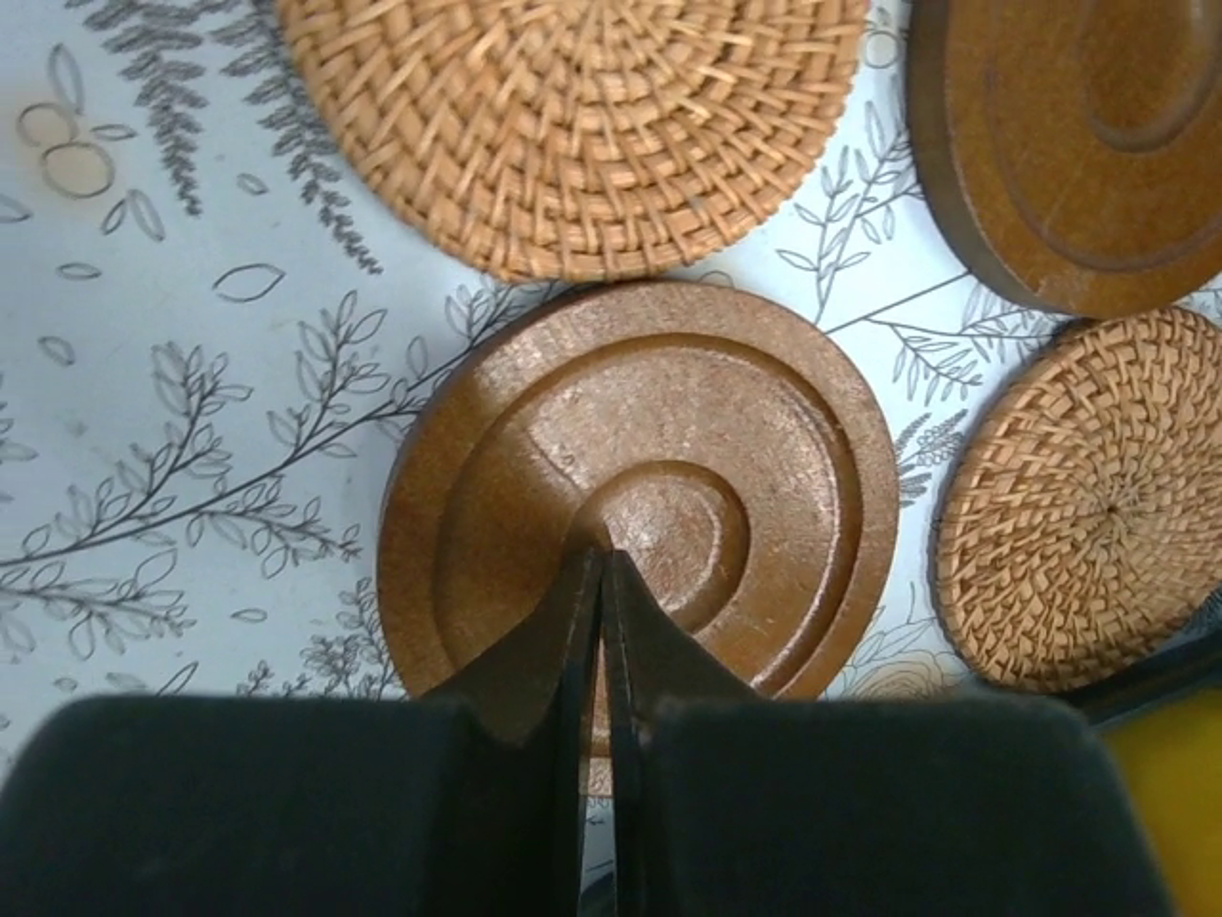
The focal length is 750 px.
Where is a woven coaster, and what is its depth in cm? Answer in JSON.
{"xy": [554, 138], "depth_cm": 12.3}
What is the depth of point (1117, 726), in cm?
18.7
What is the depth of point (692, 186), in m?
0.131
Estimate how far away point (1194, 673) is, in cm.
19.9
